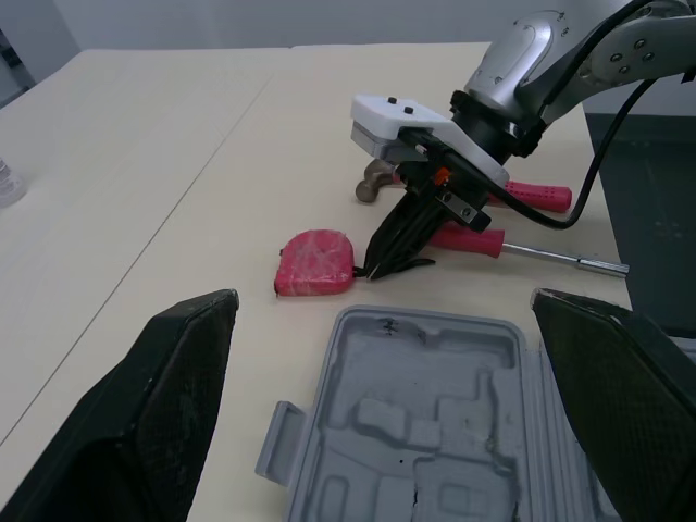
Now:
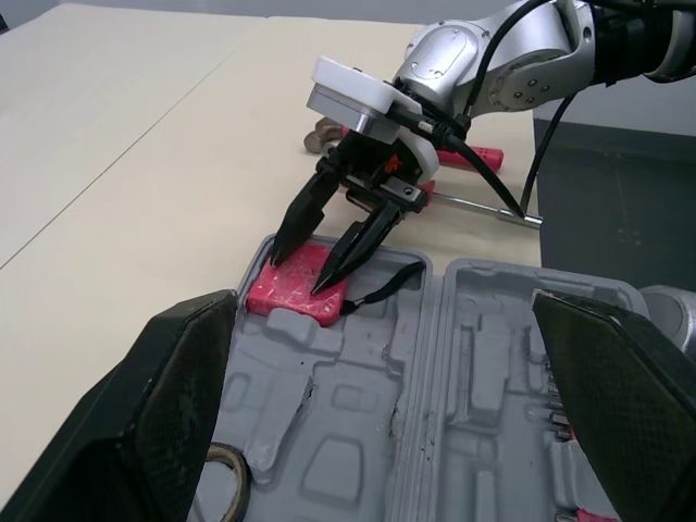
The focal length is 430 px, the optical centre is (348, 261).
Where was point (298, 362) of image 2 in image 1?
[397, 461]
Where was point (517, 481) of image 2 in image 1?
out of view
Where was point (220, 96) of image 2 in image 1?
[256, 141]
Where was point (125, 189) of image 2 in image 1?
[176, 257]
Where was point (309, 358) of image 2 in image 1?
[407, 455]
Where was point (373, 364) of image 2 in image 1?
[477, 458]
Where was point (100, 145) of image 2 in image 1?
[142, 206]
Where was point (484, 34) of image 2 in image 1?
moved
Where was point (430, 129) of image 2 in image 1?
moved
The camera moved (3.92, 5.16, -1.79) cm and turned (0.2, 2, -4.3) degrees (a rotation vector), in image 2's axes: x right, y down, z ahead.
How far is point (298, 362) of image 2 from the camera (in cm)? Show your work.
Match in image 1: (397, 461)
Lens distortion: small
Without the rotation = (397, 461) rotated by (-0.2, -2, 4.3) degrees = (367, 465)
Shift in y = 465 - 362 = 103 px
Pixels from centre = 465 - 261 = 204 px
Depth = (focal length * move down - pixels from centre * move ahead) / shift = (430 * 5.16 - 204 * (-1.79)) / 103 = (2218.8 - (-365.16)) / 103 = 2583.96 / 103 = 25.1 cm
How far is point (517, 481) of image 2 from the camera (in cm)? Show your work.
Match in image 1: out of view, so can't triangulate
Estimated depth: about 20.3 cm
